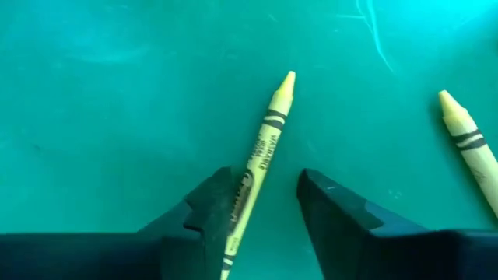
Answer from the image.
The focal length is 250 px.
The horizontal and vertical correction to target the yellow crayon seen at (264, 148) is 0 centimetres to the left and 2 centimetres up.
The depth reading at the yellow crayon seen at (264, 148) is 9 centimetres.
